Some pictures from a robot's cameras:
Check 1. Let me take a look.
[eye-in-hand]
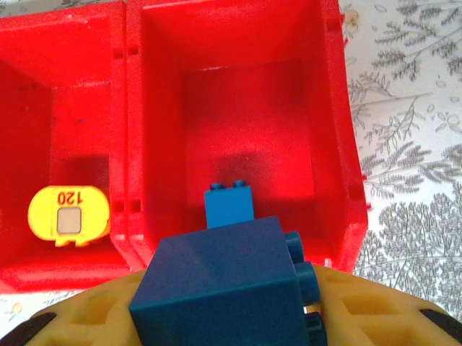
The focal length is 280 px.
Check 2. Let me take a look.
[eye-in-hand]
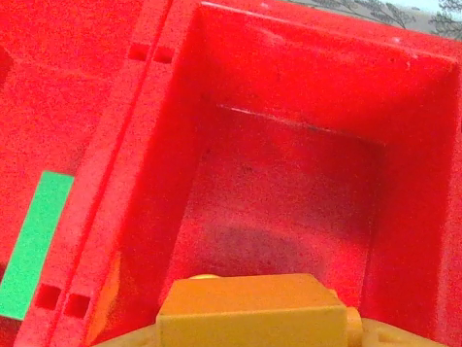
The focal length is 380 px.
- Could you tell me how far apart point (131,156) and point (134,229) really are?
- ~2.5 cm.
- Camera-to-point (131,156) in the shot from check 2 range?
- ~12.9 cm.
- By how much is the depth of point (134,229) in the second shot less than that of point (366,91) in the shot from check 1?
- 8.5 cm.
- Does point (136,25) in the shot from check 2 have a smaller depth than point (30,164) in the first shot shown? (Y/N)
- Y.
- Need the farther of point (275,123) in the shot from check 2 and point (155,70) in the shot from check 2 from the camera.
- Point (275,123) in the shot from check 2.
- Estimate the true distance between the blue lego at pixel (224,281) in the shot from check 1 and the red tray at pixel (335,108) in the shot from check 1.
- ~11.1 cm.
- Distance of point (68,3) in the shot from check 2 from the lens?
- ~16.7 cm.
